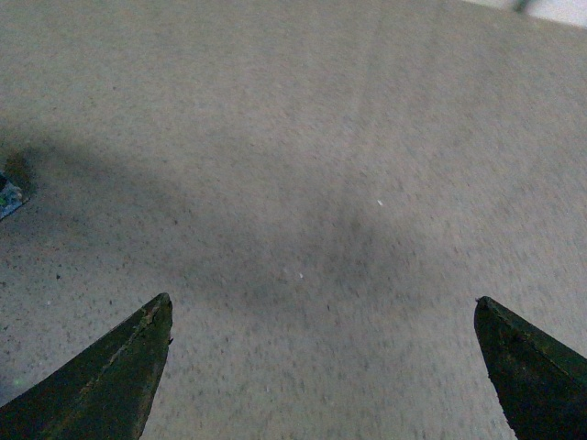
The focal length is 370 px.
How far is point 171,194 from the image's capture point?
1.098 feet

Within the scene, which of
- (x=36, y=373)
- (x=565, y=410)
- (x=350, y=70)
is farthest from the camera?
(x=350, y=70)

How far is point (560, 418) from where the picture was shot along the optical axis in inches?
2.83

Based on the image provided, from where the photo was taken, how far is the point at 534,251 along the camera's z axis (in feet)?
1.01

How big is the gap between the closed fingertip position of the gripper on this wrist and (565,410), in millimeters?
56

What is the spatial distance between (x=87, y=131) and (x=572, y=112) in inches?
20.15

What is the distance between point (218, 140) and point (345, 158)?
127mm

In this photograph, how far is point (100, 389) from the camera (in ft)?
0.22

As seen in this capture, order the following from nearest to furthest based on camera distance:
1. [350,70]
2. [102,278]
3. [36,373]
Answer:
[36,373] → [102,278] → [350,70]

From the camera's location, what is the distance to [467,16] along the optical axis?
0.47m

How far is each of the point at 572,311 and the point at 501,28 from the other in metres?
0.36

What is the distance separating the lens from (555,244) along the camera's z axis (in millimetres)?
310

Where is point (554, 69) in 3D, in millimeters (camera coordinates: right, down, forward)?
(303, -180, 420)

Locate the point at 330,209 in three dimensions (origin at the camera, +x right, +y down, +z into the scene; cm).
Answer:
(3.3, -1.3, 32.7)

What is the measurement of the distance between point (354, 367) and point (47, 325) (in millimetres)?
233

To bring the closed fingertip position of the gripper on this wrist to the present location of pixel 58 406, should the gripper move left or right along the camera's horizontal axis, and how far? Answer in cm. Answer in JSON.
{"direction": "left", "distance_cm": 4.7}

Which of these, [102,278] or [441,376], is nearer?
[441,376]

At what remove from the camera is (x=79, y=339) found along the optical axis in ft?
0.89

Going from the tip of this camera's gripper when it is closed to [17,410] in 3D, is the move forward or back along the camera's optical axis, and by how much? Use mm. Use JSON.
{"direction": "back", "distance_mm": 40}

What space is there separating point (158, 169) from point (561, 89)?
44.3 cm

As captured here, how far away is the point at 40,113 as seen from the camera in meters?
0.39

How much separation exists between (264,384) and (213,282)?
8.8 centimetres

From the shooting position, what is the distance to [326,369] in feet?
0.86

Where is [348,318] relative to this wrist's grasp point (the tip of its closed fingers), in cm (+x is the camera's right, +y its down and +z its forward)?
(3.4, 5.0, 17.9)

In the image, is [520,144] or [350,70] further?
[350,70]

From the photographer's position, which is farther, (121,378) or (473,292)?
(473,292)

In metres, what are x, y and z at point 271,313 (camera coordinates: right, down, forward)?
(-0.017, 0.069, 0.282)
